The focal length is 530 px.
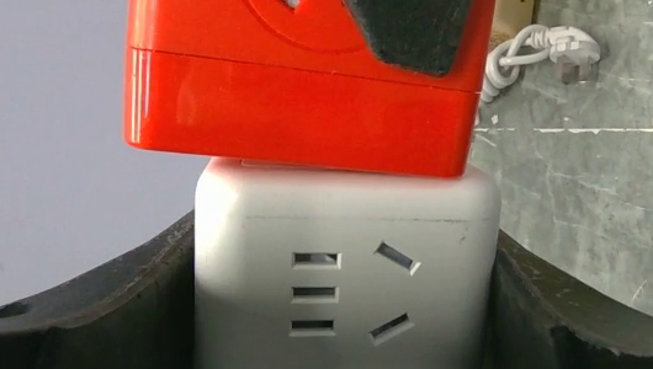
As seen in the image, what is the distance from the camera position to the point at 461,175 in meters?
0.096

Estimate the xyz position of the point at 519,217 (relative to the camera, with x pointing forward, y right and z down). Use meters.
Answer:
(0.379, 0.141, 0.024)

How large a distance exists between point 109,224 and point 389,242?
0.653 metres

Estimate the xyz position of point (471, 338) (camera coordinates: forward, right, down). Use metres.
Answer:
(0.102, 0.028, 0.030)

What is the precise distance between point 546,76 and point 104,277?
1.216 feet

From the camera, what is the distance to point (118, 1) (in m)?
0.663

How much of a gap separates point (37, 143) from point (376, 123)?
0.634m

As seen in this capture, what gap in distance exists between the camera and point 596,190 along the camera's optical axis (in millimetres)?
340

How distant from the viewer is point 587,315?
0.075 metres

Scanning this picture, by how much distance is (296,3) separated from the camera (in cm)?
8.2

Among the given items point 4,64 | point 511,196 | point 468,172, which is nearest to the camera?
point 468,172

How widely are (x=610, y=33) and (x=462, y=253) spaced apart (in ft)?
1.101

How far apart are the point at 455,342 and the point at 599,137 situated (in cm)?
29.9

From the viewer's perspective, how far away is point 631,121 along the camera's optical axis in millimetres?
332

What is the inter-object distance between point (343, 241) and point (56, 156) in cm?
62.9

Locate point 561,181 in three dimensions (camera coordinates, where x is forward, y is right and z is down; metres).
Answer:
(0.361, 0.165, -0.002)

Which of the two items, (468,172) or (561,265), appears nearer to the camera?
(468,172)

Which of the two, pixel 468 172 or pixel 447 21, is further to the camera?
pixel 468 172

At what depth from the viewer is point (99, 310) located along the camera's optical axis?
81mm

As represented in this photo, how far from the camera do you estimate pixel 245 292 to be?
97mm

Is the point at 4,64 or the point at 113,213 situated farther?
the point at 113,213

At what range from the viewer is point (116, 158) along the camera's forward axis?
0.683 meters

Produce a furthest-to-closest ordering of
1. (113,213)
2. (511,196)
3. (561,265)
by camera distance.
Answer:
(113,213) > (511,196) > (561,265)
